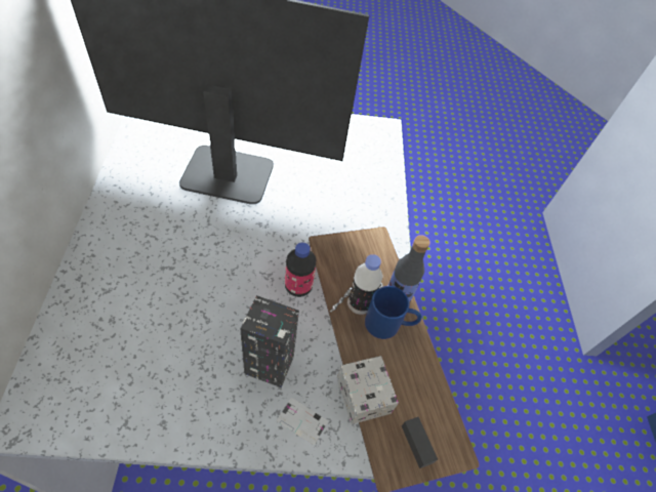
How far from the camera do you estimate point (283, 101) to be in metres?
1.071

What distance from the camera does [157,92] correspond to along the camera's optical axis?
1.116 meters

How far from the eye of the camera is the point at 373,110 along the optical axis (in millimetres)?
2831

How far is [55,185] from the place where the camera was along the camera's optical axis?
104.0cm

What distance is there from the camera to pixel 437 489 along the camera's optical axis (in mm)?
1678

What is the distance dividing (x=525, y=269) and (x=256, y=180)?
1.506 meters

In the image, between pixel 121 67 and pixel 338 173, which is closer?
pixel 121 67

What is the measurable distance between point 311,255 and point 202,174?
17.13 inches

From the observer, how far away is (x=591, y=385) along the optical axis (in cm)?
196.2

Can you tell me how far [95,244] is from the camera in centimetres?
113.0

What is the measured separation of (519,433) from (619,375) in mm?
540

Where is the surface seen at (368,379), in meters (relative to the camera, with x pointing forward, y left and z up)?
(0.935, -0.077, -0.255)

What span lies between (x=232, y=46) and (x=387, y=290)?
59.3 cm

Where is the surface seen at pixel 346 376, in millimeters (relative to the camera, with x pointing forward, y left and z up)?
(934, -36, -249)

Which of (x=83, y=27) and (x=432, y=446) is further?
(x=83, y=27)

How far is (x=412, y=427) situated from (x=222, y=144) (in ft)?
2.483

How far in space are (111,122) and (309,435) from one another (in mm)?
949

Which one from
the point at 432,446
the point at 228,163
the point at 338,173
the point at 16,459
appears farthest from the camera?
the point at 338,173

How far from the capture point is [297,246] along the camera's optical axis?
100.6 centimetres

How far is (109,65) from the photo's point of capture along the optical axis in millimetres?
1079

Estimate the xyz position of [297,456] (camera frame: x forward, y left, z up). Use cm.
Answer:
(90.7, 5.6, -39.0)

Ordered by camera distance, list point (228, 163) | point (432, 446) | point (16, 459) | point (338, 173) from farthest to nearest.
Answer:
point (338, 173) → point (228, 163) → point (16, 459) → point (432, 446)

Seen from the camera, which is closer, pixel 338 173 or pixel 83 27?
pixel 83 27
